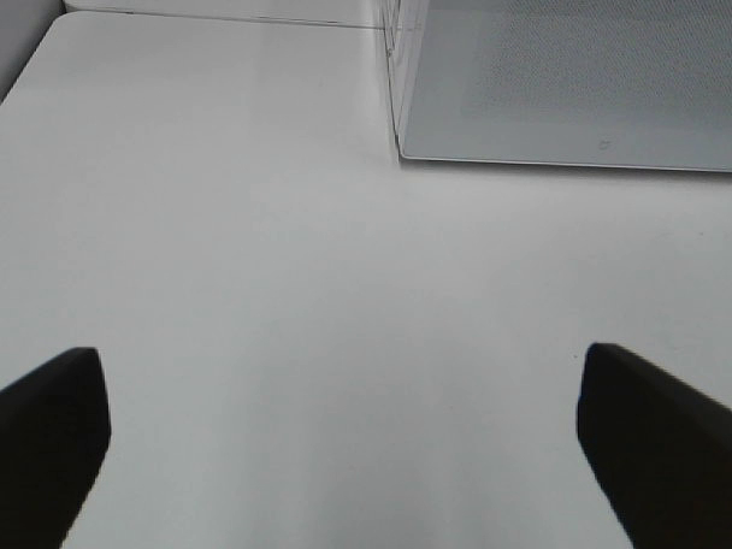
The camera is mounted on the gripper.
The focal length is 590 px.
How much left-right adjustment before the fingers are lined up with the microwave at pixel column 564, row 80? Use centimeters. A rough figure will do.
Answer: Right 18 centimeters.
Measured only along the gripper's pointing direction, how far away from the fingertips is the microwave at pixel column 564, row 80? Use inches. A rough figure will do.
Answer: 15 inches.
